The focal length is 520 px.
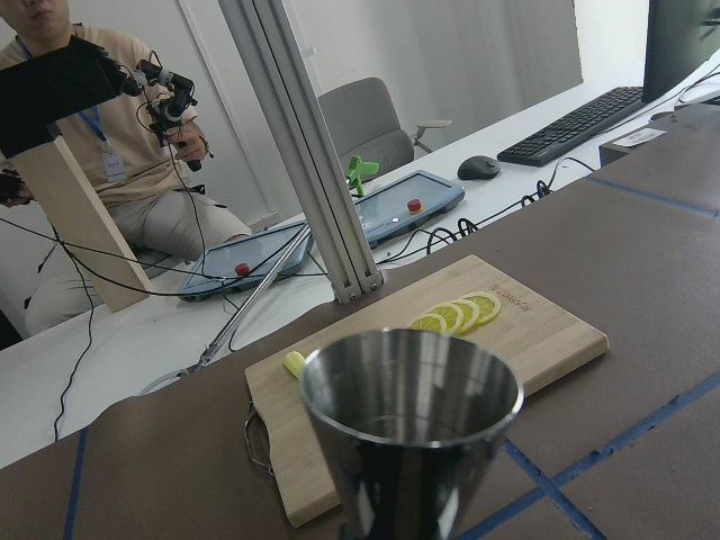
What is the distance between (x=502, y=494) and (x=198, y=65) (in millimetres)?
2414

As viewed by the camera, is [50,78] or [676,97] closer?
[50,78]

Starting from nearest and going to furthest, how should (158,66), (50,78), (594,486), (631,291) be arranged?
1. (594,486)
2. (631,291)
3. (50,78)
4. (158,66)

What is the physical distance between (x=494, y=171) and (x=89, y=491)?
98.9 centimetres

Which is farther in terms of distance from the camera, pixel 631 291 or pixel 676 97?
pixel 676 97

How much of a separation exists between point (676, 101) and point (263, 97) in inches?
41.39

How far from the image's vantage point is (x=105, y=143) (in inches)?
60.31

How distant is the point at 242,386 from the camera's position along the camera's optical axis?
634mm

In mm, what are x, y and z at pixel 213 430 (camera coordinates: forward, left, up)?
(581, 164, -175)

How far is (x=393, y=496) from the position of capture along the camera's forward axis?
7.63 inches

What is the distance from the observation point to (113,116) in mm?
1558

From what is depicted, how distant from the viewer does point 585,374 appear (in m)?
0.479

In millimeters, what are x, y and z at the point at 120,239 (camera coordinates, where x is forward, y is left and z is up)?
(1242, 569, 81)

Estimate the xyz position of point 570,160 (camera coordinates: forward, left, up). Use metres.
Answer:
(1.141, -0.459, 0.246)

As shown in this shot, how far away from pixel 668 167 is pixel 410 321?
0.469 m

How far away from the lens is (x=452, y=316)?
1.873ft

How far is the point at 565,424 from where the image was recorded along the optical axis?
44.0cm

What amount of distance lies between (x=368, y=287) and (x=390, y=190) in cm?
58.1

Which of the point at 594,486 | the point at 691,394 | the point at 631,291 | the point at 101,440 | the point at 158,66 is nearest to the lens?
the point at 594,486

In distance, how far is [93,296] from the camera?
1.394 meters

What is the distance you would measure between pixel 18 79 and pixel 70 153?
6.84 inches

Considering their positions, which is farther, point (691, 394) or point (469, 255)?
point (469, 255)

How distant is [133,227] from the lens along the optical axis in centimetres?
157.3
